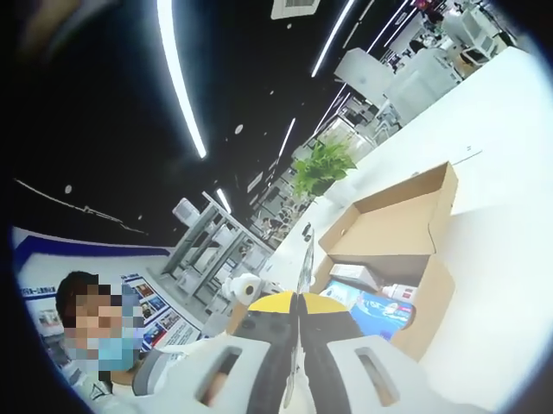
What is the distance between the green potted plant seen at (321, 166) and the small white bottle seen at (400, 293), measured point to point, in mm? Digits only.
692
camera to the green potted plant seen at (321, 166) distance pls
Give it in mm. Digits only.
823
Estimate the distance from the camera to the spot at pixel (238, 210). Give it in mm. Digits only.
5129
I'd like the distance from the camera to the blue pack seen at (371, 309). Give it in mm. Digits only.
214
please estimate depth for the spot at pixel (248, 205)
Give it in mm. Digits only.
5309
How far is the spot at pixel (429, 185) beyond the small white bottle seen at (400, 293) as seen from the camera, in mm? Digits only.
36
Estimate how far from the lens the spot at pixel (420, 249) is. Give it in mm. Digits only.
173
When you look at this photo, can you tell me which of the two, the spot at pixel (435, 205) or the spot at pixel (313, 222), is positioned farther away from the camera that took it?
spot at pixel (313, 222)
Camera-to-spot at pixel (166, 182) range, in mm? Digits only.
2404
